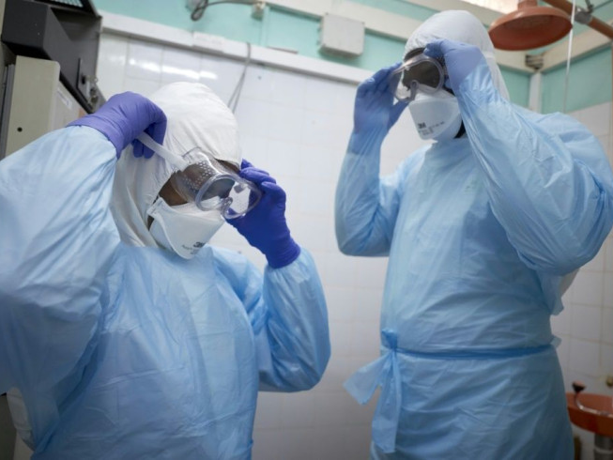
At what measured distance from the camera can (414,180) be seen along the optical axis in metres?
1.34

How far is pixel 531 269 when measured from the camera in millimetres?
1102

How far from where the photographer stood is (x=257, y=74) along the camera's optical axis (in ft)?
6.70

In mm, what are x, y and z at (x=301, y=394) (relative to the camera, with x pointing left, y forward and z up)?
(22, 2035, -762)

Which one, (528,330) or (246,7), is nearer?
(528,330)

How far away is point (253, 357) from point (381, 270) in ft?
4.37

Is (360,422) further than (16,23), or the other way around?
(360,422)

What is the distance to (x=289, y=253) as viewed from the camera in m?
1.11

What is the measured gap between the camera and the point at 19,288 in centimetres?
59

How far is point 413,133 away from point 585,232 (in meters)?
1.51

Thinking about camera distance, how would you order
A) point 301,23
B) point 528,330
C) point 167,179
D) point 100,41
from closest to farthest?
1. point 167,179
2. point 528,330
3. point 100,41
4. point 301,23

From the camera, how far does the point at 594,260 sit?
6.99 feet

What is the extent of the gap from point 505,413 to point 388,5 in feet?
6.79

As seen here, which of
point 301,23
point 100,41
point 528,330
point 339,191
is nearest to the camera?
point 528,330

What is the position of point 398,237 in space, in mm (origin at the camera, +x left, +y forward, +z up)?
(-267, 1278, -23)

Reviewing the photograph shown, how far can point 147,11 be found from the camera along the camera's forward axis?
1.95m

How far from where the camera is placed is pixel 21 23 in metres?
1.01

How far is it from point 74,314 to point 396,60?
212 cm

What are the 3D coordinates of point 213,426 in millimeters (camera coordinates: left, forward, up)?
(174, 824, -368)

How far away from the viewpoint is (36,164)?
2.13 ft

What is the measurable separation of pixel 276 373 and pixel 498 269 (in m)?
0.62

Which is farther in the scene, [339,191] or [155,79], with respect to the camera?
[155,79]

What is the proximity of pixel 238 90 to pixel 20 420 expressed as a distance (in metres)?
1.56
